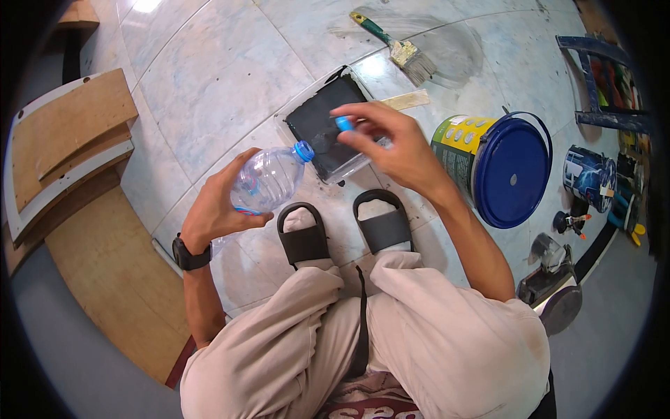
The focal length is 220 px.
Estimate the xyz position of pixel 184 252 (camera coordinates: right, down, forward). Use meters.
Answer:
(-0.212, 0.064, 0.249)

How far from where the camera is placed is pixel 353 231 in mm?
505

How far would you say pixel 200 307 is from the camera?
0.28m

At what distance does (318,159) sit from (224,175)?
0.638ft

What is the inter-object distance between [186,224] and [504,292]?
1.574 feet

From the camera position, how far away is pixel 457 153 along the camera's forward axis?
0.31 meters

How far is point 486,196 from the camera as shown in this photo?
0.26m

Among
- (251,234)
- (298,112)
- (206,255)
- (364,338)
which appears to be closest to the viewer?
(206,255)

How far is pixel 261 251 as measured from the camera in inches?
21.23

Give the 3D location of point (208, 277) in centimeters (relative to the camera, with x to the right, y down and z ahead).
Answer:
(-20.2, 11.3, 29.2)

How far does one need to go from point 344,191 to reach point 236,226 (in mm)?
250

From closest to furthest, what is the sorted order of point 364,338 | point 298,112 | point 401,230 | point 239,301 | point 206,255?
1. point 206,255
2. point 364,338
3. point 298,112
4. point 401,230
5. point 239,301

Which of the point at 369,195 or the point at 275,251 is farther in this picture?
the point at 275,251

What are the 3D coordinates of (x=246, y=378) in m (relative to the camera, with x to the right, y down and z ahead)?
(-0.079, 0.154, 0.137)

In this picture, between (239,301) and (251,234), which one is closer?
(251,234)

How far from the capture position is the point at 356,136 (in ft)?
0.81

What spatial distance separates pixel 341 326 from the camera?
0.33 m

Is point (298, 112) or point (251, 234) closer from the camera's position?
point (298, 112)

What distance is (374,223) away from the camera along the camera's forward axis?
453mm

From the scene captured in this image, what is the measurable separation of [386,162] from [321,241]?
28.7cm

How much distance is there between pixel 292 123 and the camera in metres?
0.39

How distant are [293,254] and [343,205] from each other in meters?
0.16

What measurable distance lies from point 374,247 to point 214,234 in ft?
1.07
